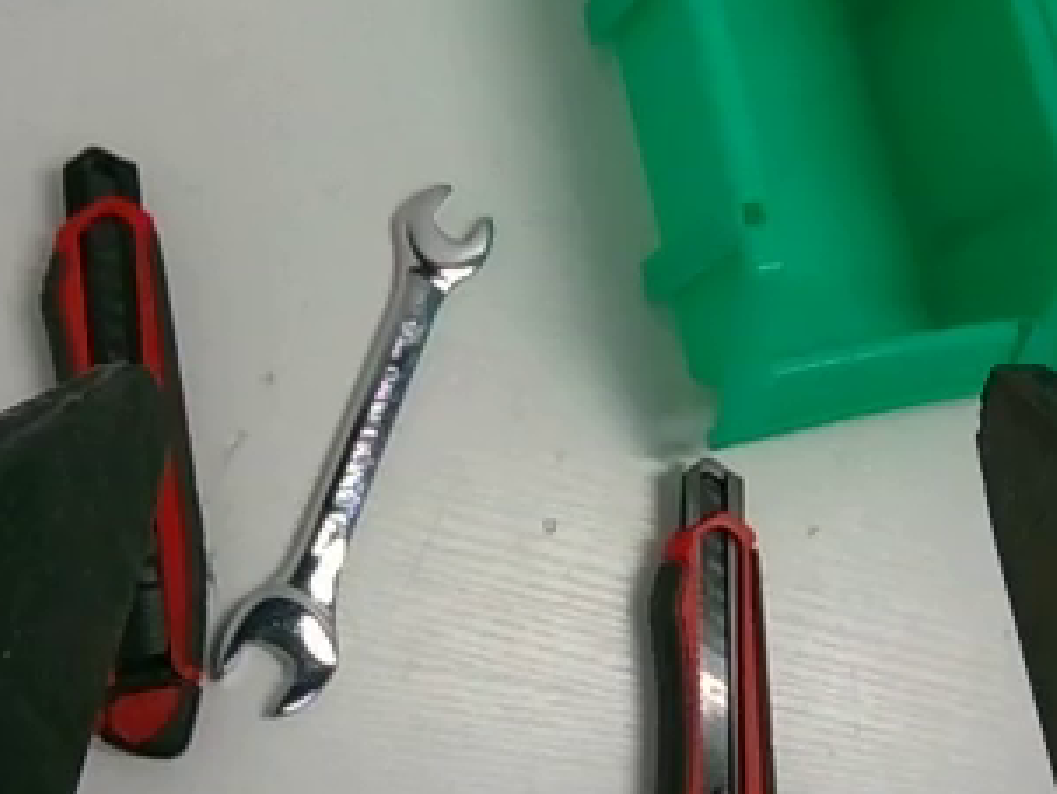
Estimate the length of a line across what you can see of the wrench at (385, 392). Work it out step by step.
Actual size ≈ 12.6 cm
Opposite edges: (277, 651), (450, 238)
Size in pixels = sqrt((450 - 277)^2 + (651 - 238)^2) = 448 px
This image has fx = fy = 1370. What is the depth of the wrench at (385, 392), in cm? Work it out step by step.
Distance from the camera = focal length * actual size / size in pixels = 1370 * 12.6 / 448 = 38.5 cm
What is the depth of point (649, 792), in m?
0.39
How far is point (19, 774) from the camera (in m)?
0.12
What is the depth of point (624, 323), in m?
0.43
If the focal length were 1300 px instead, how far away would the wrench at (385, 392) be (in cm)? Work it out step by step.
Distance from the camera = focal length * actual size / size in pixels = 1300 * 12.6 / 448 = 36.6 cm
